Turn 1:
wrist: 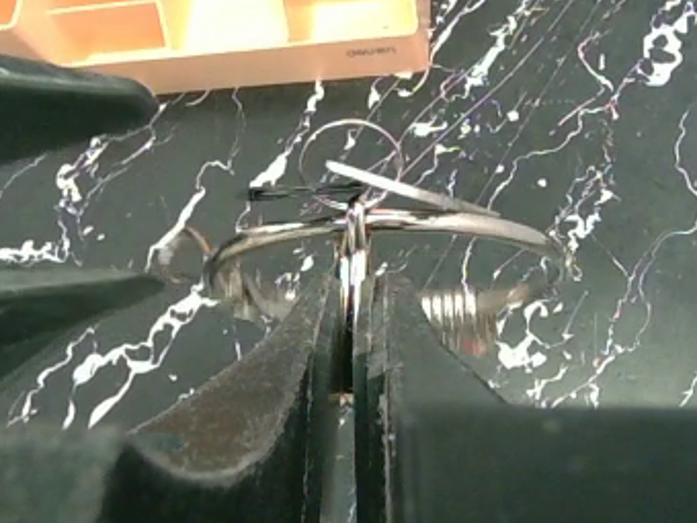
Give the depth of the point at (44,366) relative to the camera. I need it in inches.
20 inches
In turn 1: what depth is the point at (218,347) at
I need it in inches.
19 inches
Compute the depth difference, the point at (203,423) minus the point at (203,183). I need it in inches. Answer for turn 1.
-17 inches
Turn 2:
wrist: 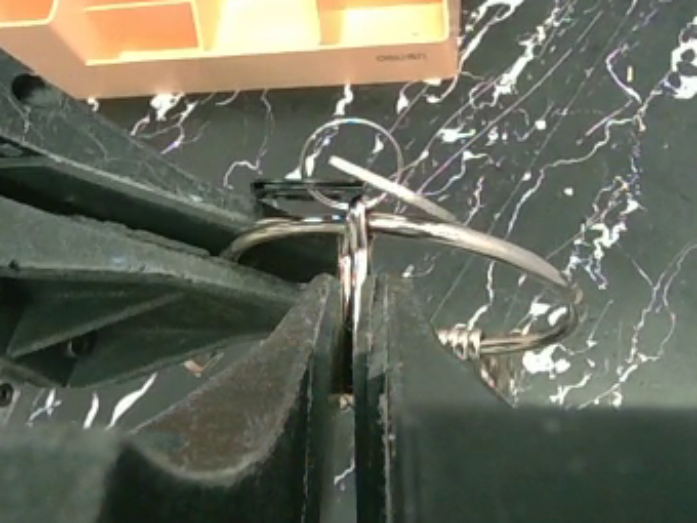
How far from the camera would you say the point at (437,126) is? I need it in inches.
20 inches
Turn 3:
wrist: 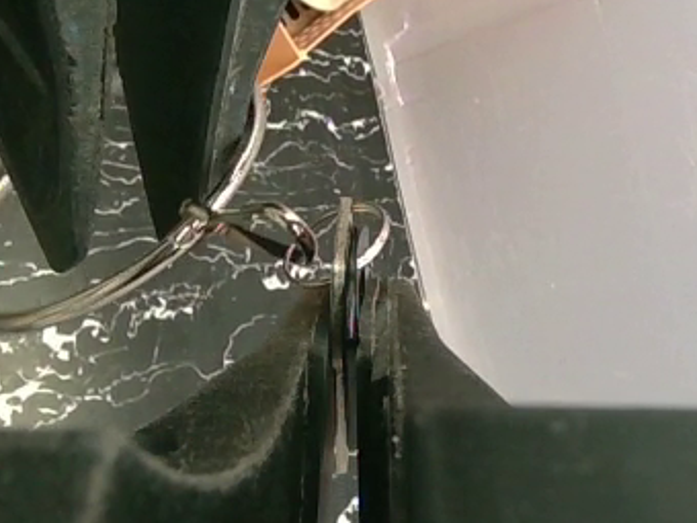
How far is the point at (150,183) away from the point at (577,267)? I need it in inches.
24 inches
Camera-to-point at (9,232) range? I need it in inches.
20 inches
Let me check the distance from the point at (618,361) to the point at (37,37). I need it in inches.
27 inches
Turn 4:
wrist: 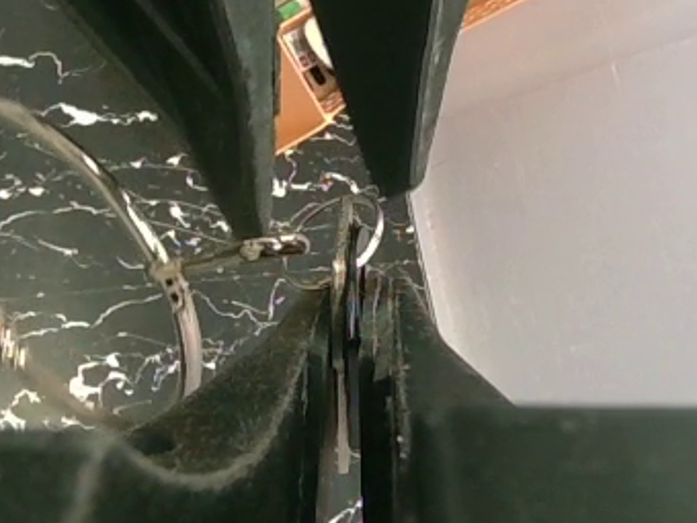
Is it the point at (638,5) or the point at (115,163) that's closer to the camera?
the point at (115,163)
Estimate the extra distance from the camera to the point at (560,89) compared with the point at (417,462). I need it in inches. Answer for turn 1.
17 inches
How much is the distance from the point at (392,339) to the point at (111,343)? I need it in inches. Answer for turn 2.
5 inches
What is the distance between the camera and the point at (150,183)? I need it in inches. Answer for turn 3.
7 inches
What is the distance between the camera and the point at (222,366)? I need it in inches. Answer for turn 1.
19 inches
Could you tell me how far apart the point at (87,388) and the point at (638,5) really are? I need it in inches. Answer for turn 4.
22 inches
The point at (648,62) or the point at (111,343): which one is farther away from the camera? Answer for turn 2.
the point at (648,62)
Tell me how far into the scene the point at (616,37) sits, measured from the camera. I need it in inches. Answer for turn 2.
19 inches
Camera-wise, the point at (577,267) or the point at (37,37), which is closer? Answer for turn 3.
the point at (37,37)
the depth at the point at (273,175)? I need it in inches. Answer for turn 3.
27 inches
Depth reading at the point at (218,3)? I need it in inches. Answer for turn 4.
6 inches
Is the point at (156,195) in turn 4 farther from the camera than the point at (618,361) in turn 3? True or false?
false
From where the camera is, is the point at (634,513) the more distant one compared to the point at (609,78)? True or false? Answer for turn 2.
false
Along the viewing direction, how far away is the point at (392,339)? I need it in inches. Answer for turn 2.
4 inches
